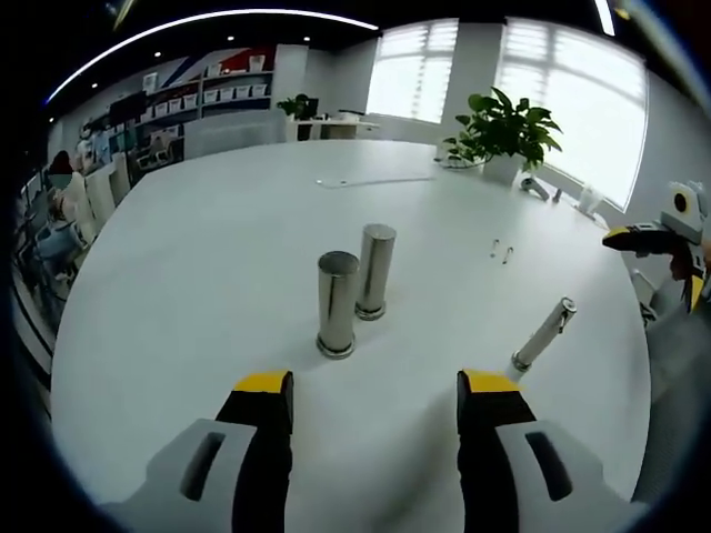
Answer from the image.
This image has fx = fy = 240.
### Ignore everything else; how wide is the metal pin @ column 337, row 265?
roughly 1.8 cm

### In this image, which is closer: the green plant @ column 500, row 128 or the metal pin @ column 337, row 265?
the metal pin

